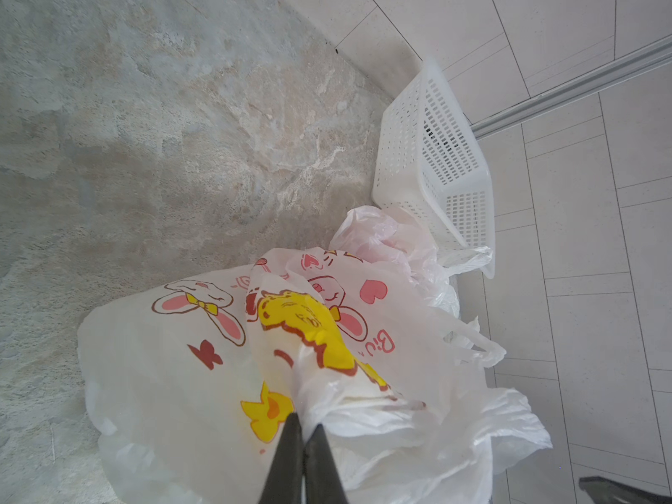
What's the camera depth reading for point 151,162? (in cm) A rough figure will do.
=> About 23 centimetres.
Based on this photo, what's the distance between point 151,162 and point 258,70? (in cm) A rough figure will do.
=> About 18 centimetres, straight-line.
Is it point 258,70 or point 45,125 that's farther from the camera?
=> point 258,70
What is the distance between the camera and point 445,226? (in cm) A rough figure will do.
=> Roughly 46 centimetres.
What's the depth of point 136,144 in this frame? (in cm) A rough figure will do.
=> 22 centimetres, roughly.
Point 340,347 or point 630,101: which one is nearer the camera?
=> Point 340,347 is closest.
